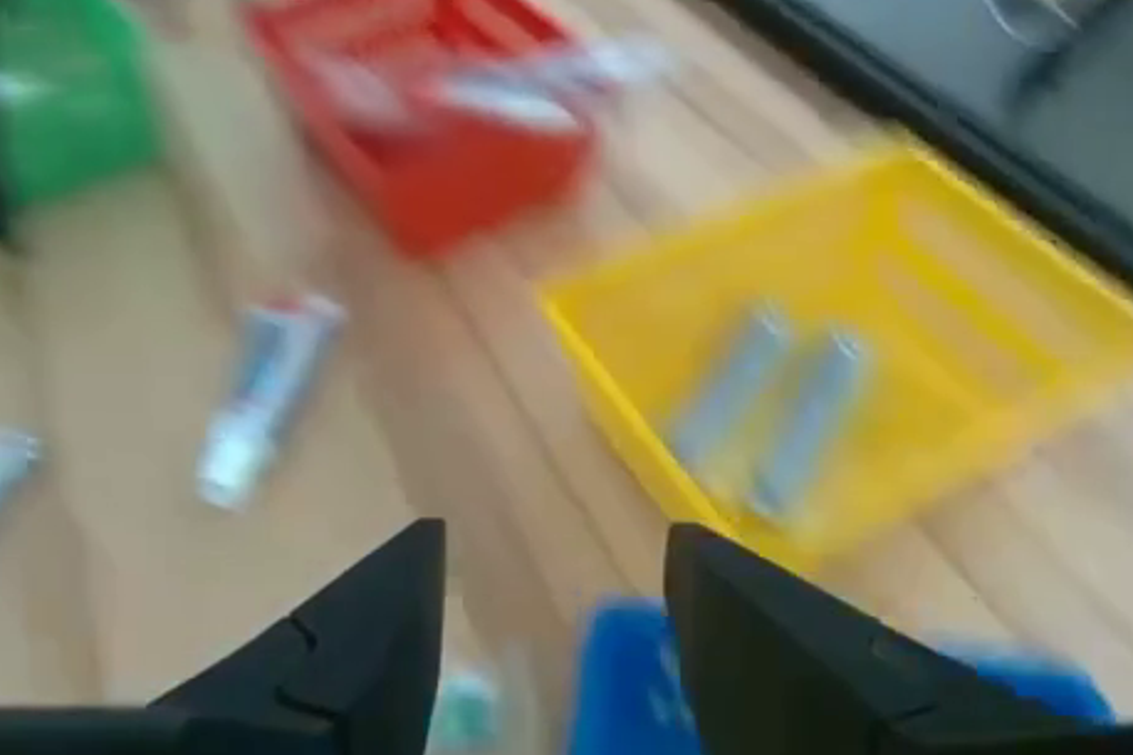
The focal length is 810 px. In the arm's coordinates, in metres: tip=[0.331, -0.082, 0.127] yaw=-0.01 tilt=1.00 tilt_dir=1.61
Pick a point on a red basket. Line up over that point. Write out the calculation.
Red basket: pixel (416, 16)
Going straight down, the gripper lands at: (575, 729)
Error right in the picture ≈ -0.059 m
Error up in the picture ≈ 0.353 m
Picture right, in the arm's axes = (cos(yaw), sin(yaw)) = (cos(-0.01), sin(-0.01)) = (1.000, -0.010)
Picture up, in the arm's axes = (-sin(yaw), cos(yaw)) = (0.010, 1.000)
Move = error right × picture right + error up × picture up = -0.059 × (1.000, -0.010) + 0.353 × (0.010, 1.000) = (-0.055, 0.354) m
Target = tip + move = (0.331, -0.082) + (-0.055, 0.354) = (0.276, 0.272) m
Distance to move = √((-0.055)² + 0.354²) = 0.358 m
Already lined up (within 0.02 m)? 0.358 ≥ 0.02, so no
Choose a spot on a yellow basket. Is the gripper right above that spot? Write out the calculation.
Yellow basket: pixel (884, 251)
Going straight down, the gripper lands at: (575, 729)
Error right in the picture ≈ 0.125 m
Error up in the picture ≈ 0.176 m
Picture right, in the arm's axes = (cos(yaw), sin(yaw)) = (cos(-0.01), sin(-0.01)) = (1.000, -0.010)
Picture up, in the arm's axes = (-sin(yaw), cos(yaw)) = (0.010, 1.000)
Move = error right × picture right + error up × picture up = 0.125 × (1.000, -0.010) + 0.176 × (0.010, 1.000) = (0.127, 0.175) m
Target = tip + move = (0.331, -0.082) + (0.127, 0.175) = (0.458, 0.093) m
Distance to move = √(0.127² + 0.175²) = 0.216 m
Lined up (within 0.02 m)? 0.216 ≥ 0.02, so no
